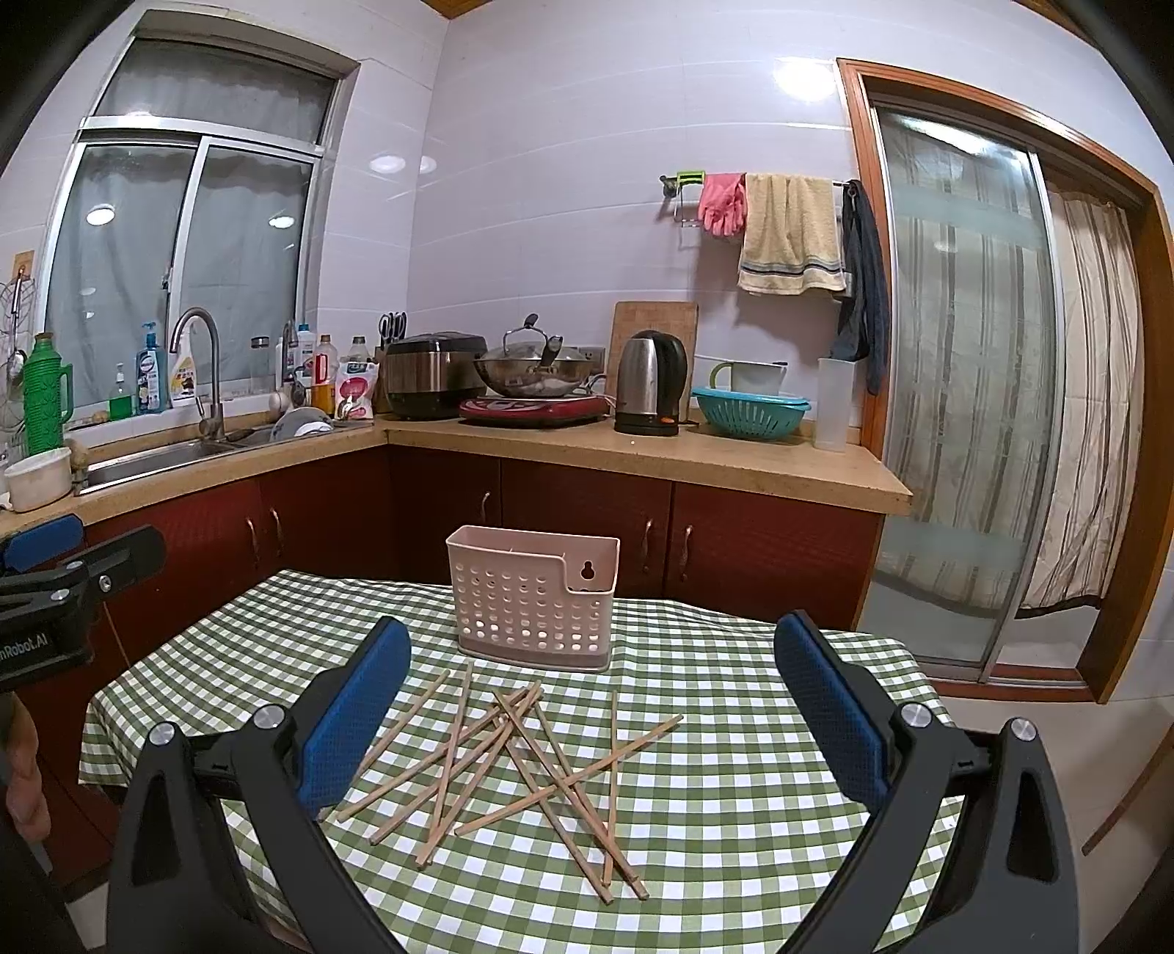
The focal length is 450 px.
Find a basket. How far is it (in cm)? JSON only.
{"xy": [532, 597], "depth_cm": 46.8}
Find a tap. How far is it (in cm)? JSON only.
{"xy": [210, 425], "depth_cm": 90.1}
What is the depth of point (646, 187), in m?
1.163
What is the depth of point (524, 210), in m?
1.350
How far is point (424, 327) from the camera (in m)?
1.646
